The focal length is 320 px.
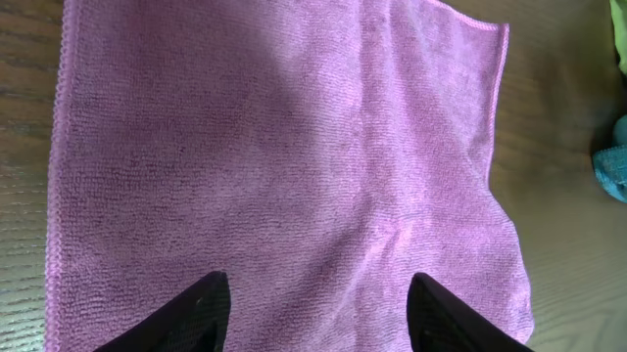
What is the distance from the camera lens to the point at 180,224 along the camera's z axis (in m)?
0.15

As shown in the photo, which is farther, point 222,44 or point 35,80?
point 222,44

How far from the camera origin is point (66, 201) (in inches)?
5.03

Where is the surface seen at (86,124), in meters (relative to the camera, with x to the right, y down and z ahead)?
(-0.096, -0.022, 0.132)

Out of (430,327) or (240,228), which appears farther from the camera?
(240,228)

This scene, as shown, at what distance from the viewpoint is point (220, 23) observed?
16.0 centimetres

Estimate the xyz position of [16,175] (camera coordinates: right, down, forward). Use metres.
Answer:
(-0.116, 0.000, 0.122)

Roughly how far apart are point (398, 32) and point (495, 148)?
13.5 centimetres

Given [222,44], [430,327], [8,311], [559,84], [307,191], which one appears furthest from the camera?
[559,84]

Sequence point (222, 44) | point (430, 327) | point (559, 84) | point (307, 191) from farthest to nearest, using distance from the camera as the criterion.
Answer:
point (559, 84)
point (307, 191)
point (222, 44)
point (430, 327)

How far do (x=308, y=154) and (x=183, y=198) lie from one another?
7.0 centimetres

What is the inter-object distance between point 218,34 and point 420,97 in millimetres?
137

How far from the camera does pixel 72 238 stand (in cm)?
12.9

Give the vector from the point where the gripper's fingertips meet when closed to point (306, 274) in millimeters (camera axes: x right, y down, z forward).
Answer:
(-5, 22, 86)

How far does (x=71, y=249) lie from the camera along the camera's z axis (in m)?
0.13

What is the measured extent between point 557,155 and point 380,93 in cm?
24.5

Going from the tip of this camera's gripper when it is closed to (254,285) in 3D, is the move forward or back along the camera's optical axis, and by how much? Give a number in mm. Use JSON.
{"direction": "forward", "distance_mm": 72}

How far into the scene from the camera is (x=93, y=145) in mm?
133

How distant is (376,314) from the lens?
204 mm

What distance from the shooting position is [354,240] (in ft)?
0.64

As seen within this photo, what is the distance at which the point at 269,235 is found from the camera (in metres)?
0.17

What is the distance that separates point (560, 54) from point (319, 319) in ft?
1.21

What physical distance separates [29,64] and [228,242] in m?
0.11

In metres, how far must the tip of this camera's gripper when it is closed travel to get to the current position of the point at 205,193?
0.08

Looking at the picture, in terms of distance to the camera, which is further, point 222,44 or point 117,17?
point 222,44

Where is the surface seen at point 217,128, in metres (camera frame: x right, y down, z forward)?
(-0.049, -0.024, 0.158)

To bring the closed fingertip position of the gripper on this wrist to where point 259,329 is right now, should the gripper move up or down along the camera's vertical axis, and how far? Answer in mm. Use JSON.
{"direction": "down", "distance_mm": 46}
